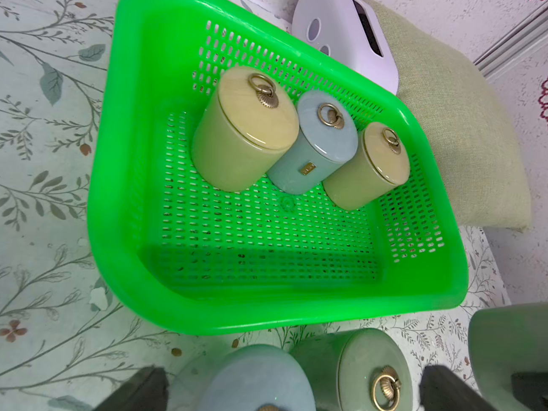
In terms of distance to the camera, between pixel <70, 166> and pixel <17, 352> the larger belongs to pixel <70, 166>.
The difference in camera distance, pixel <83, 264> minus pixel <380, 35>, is -8.0 inches.
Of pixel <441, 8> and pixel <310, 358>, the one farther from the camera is pixel <441, 8>.
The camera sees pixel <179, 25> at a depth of 10.3 inches.
